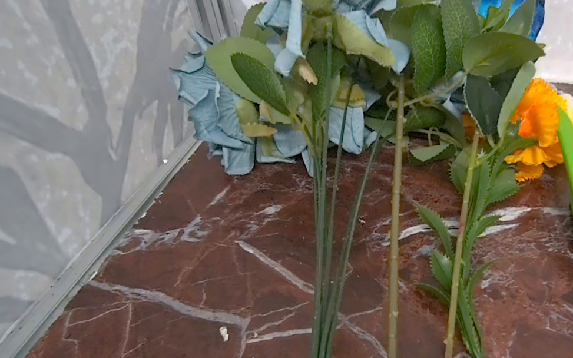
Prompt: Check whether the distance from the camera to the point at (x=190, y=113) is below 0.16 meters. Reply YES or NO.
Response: NO

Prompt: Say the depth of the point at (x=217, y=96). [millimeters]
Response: 279 millimeters

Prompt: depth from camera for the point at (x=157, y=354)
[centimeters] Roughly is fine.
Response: 21 centimeters

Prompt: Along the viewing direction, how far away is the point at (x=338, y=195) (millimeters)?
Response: 276 millimeters

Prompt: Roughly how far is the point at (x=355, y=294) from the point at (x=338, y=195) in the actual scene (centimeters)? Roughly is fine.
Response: 8 centimeters

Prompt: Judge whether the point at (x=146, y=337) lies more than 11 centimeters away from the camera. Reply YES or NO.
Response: YES

